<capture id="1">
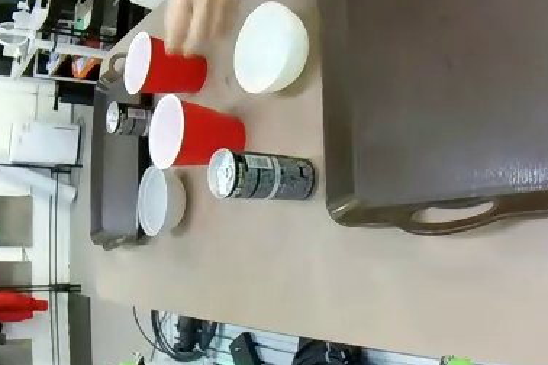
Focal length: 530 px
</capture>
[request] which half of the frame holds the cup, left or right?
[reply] left
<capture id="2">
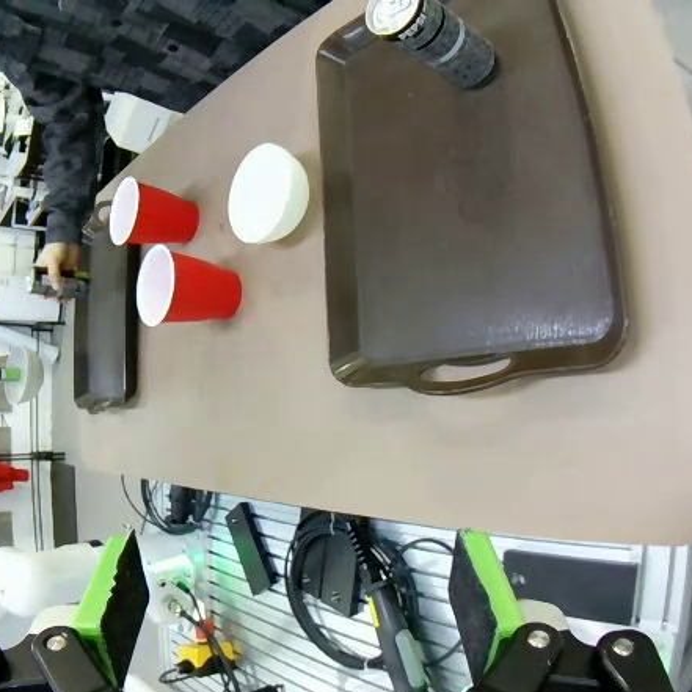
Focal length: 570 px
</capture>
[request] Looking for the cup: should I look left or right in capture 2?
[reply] left
